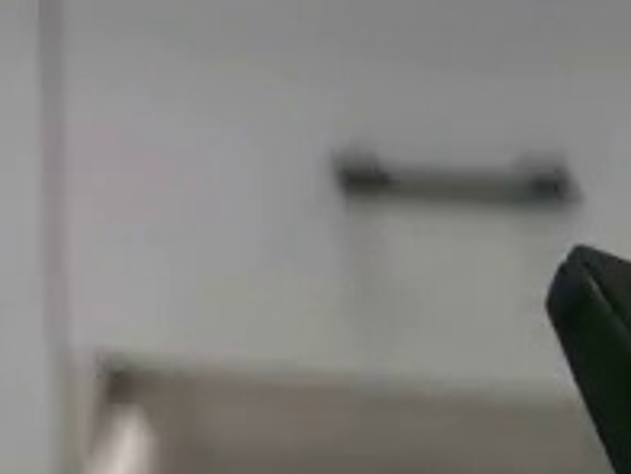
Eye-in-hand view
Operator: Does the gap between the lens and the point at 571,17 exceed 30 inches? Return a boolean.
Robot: false
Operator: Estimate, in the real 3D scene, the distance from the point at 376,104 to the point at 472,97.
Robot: around 1.6 inches
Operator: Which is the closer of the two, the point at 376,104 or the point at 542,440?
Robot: the point at 376,104
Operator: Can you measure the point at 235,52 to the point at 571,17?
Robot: around 5.6 inches
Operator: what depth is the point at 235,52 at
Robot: around 19.2 inches
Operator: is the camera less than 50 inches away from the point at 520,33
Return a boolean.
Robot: true
